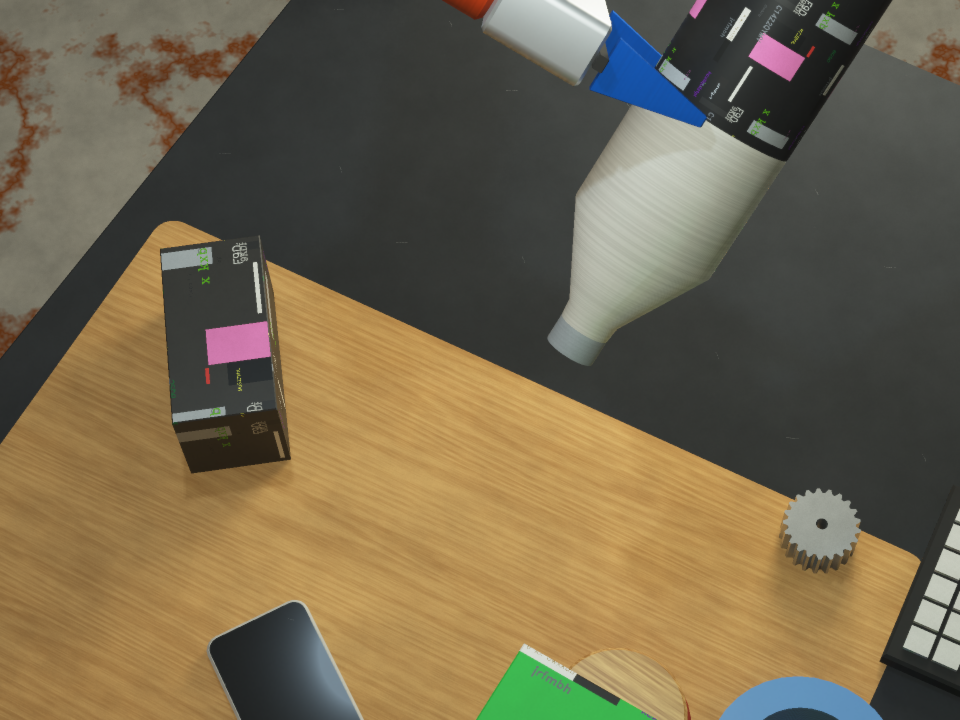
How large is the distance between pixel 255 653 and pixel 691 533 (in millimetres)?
291

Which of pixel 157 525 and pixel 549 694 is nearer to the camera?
pixel 549 694

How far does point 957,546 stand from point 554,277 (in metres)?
0.331

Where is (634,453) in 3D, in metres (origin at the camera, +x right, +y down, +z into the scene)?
(0.103, 0.062, 1.240)

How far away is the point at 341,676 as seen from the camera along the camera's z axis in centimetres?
116.4

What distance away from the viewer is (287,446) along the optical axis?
122.6 centimetres

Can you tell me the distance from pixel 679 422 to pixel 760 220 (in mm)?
173

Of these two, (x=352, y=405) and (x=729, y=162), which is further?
(x=352, y=405)

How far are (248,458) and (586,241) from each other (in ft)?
1.082

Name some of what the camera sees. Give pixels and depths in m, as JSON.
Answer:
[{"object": "box", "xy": [223, 355], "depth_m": 1.198}]

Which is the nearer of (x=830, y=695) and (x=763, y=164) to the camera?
(x=763, y=164)

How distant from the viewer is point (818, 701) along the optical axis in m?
1.106

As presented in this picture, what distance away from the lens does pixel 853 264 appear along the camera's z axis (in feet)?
4.282

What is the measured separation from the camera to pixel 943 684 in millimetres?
1147

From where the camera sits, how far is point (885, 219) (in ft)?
4.338

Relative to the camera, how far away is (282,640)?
1.175 m

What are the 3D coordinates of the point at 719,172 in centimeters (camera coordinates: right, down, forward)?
(12.6, -9.9, 98.0)

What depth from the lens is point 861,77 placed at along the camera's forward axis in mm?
1382
